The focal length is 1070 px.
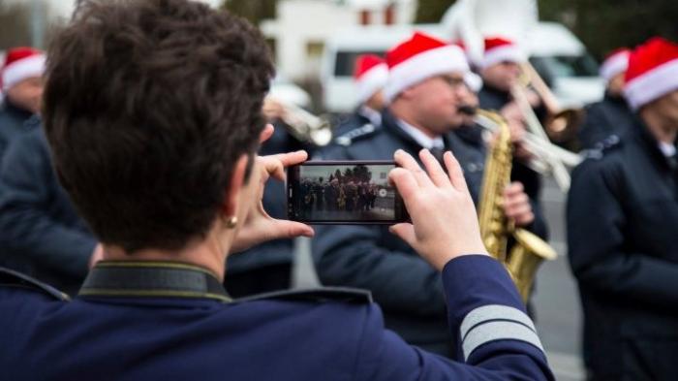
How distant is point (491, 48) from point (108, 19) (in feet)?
19.3

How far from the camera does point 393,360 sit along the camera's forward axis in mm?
1419

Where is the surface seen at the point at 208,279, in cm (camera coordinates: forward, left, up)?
(147, 18, -12)

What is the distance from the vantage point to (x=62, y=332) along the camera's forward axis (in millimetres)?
1451

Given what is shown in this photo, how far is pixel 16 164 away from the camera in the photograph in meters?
4.50

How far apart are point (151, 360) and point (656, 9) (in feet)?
65.1

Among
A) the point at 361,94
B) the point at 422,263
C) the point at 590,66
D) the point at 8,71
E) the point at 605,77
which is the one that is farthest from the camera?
the point at 590,66

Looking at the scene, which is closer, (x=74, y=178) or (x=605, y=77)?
(x=74, y=178)

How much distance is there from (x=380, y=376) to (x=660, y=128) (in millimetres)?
3018

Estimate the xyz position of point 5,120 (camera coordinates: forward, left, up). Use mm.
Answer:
(6117, 1900, 397)

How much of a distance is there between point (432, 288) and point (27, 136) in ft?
6.32

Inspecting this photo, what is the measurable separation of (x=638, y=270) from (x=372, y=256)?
95 centimetres

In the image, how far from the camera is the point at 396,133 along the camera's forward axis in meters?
4.01

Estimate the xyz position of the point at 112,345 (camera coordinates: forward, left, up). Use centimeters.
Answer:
(142, 30, -20)

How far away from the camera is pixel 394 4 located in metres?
39.8

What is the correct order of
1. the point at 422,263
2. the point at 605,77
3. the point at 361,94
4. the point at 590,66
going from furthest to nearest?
the point at 590,66, the point at 605,77, the point at 361,94, the point at 422,263

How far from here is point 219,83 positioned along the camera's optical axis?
144cm

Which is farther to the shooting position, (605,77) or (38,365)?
(605,77)

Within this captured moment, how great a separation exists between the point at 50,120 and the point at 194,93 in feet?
0.77

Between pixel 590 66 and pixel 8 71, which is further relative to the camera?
pixel 590 66

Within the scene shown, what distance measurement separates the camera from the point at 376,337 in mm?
1427

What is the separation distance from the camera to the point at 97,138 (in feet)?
4.65

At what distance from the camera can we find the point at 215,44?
4.80 ft
